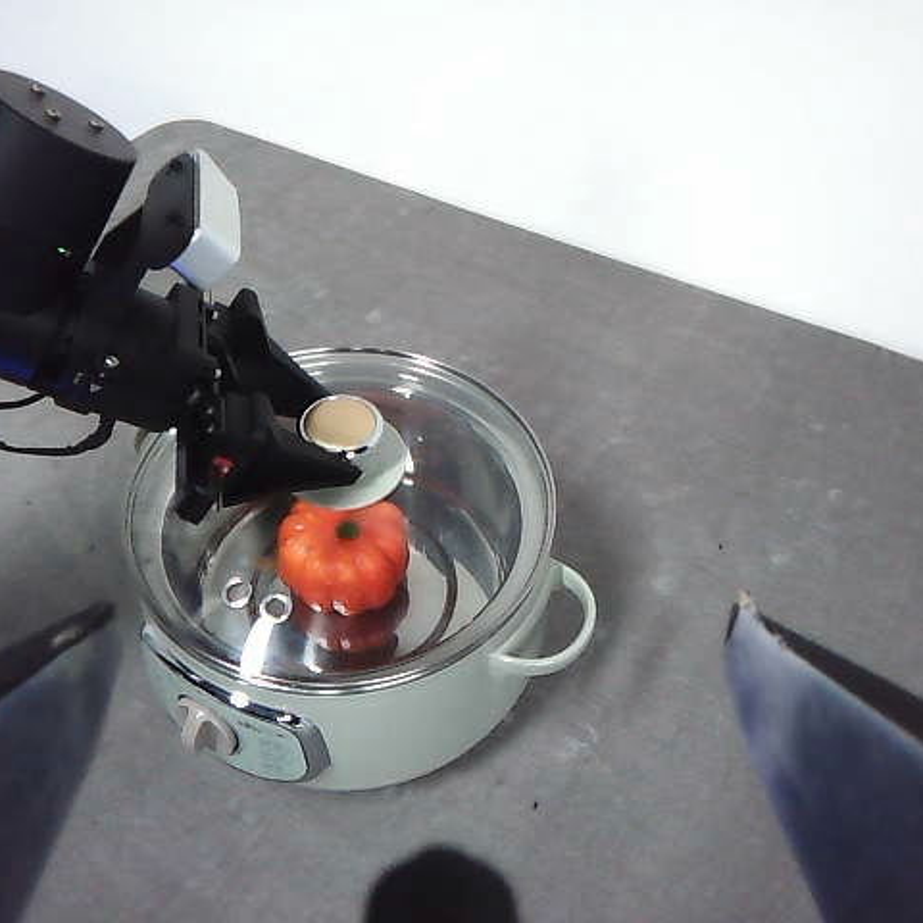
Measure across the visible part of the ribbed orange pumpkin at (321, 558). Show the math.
True span: about 8.1 cm
Edges: (275, 558), (408, 558)
Span in pixels = 408 - 275 = 133 px
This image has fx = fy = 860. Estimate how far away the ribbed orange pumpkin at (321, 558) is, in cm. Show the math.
Distance = focal length * true span / span in pixels = 860 * 8.1 / 133 = 52.4 cm
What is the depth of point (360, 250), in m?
0.887
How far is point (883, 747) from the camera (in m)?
0.095
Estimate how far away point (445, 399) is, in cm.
54.3
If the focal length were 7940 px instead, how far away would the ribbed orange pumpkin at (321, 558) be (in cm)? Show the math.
Distance = focal length * true span / span in pixels = 7940 * 8.1 / 133 = 483.6 cm
